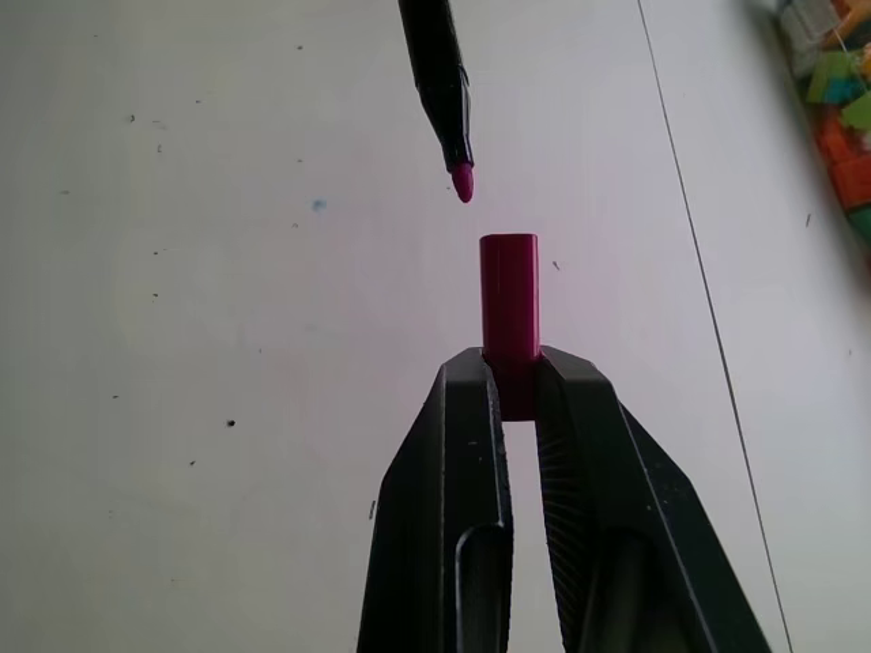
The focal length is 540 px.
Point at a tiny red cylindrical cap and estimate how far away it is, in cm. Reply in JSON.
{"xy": [509, 255], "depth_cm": 9.9}
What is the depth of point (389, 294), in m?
0.17
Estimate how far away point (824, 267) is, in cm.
35.0
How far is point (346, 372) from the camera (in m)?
0.16
